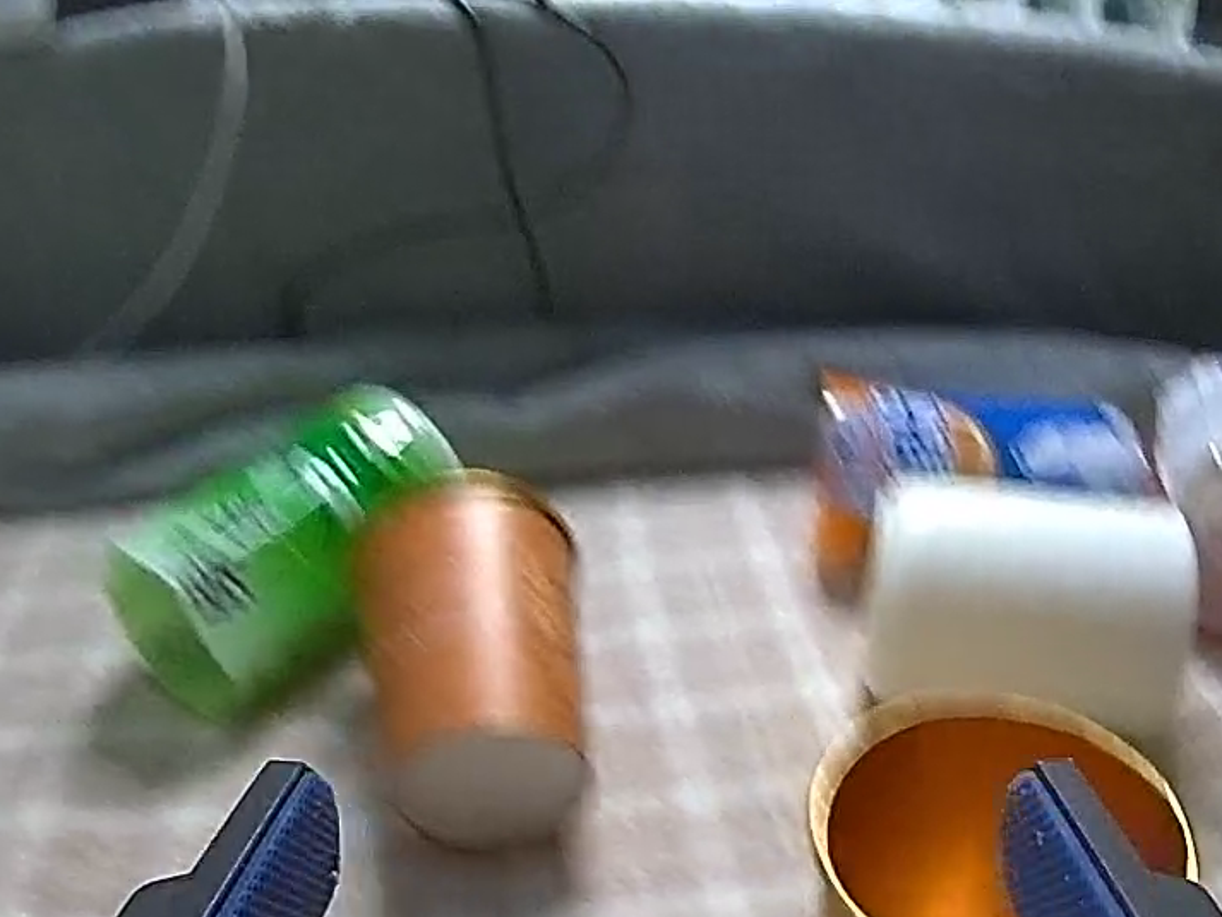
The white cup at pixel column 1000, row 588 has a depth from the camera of 11.5 inches.
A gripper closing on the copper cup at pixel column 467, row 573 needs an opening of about 2.2 inches.
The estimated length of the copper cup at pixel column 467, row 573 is 4.1 inches.
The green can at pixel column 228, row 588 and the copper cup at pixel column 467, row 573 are 2.9 inches apart.
